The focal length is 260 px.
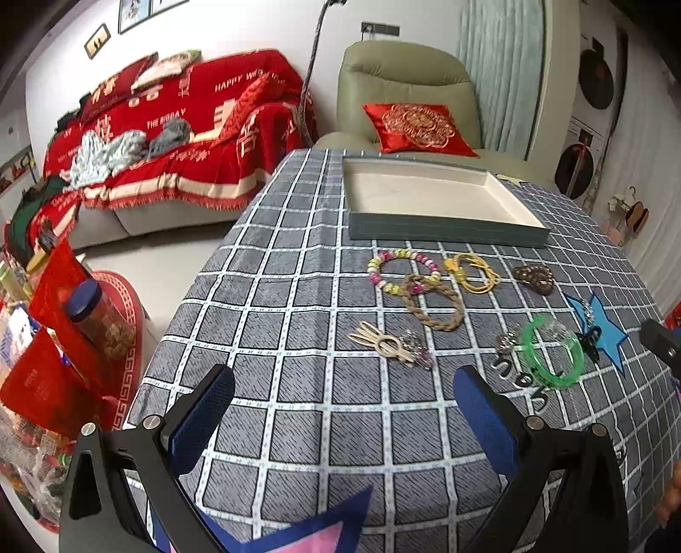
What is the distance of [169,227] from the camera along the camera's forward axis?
1053 millimetres

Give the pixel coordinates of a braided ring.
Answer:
(434, 306)

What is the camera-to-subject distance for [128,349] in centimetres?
38.3

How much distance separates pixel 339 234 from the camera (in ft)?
0.985

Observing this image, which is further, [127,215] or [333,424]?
[127,215]

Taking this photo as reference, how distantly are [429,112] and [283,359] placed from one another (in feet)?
3.962

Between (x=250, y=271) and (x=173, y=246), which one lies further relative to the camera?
(x=173, y=246)

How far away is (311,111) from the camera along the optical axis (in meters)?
1.282

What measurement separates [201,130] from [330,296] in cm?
157.9

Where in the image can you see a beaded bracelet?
(400,272)

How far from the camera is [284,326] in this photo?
0.694ft

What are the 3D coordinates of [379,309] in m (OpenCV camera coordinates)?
(0.031, 0.016, 0.223)

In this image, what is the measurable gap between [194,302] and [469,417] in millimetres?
233

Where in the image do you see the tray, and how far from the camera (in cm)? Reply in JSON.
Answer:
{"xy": [443, 232], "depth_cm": 28.4}

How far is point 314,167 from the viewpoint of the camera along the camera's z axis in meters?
0.454

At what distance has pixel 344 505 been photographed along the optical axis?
11.5cm

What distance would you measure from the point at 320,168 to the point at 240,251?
0.263 metres

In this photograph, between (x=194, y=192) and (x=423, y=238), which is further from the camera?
(x=194, y=192)

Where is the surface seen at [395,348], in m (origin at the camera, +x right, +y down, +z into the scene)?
(0.039, 0.044, 0.195)

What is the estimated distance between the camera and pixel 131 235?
1052 mm

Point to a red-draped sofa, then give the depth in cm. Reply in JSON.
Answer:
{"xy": [206, 164], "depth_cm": 86.9}
